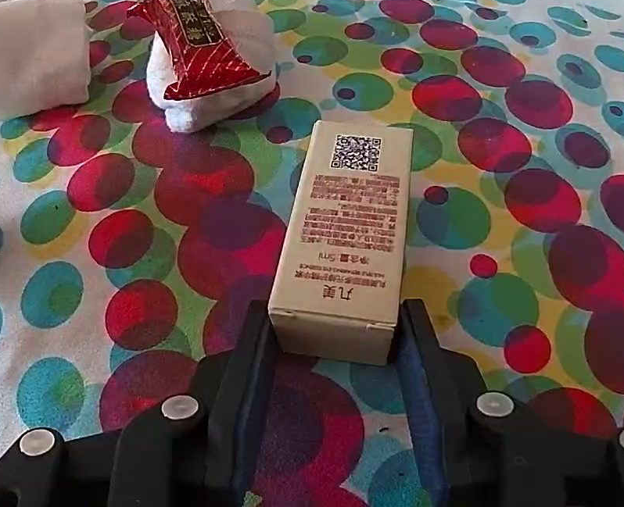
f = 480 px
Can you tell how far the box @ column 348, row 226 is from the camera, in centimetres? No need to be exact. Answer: 12 cm
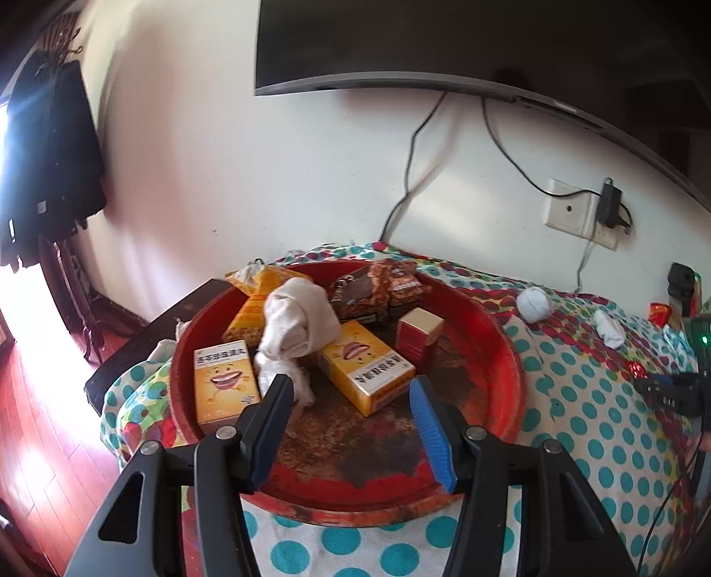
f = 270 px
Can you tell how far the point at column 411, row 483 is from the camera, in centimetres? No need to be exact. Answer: 16 cm
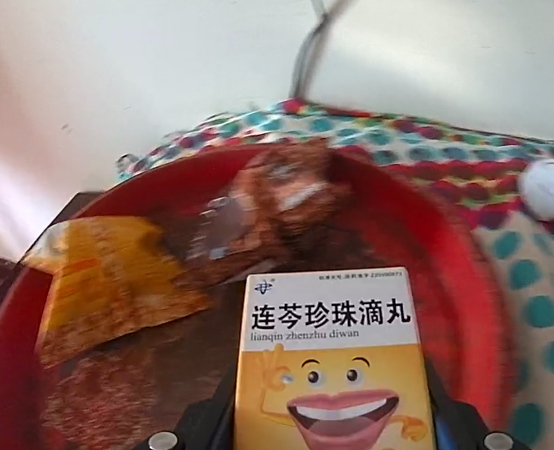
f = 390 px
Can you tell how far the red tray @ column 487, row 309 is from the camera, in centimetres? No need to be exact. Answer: 17 cm
